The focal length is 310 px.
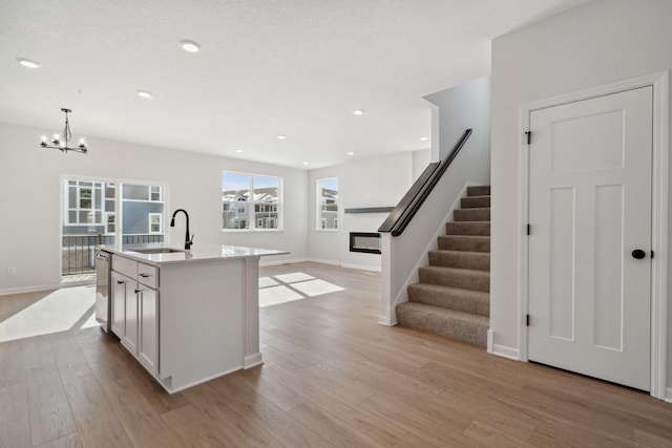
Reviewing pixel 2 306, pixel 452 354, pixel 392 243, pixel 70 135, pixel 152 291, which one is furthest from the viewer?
pixel 70 135

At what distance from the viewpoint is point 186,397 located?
2.03m

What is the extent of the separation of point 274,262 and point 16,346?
548cm

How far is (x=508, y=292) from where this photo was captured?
2.62m

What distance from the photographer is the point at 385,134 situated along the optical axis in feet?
18.3

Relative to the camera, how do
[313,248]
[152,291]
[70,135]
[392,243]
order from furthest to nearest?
1. [313,248]
2. [70,135]
3. [392,243]
4. [152,291]

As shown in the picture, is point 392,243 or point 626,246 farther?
point 392,243

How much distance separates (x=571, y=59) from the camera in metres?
2.32

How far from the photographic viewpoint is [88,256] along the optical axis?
6047 millimetres

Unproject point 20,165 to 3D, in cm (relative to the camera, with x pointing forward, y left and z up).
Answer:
(495, 506, 94)

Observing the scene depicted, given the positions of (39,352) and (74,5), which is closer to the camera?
(74,5)

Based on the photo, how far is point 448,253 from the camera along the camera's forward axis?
385 centimetres

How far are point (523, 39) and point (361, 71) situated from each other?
146cm

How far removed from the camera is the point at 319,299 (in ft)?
15.1

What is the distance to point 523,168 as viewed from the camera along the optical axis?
2.55m

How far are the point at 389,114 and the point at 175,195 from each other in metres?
4.70

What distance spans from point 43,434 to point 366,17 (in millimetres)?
3371

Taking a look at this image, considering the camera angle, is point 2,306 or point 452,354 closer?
point 452,354

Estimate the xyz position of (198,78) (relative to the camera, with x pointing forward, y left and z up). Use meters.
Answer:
(3.33, 1.48, 1.57)

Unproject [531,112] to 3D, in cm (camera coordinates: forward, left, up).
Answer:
(252, -160, 91)

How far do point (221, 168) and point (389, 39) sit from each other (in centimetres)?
555

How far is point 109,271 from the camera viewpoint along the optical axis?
3.01 m

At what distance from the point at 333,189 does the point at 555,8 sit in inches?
258
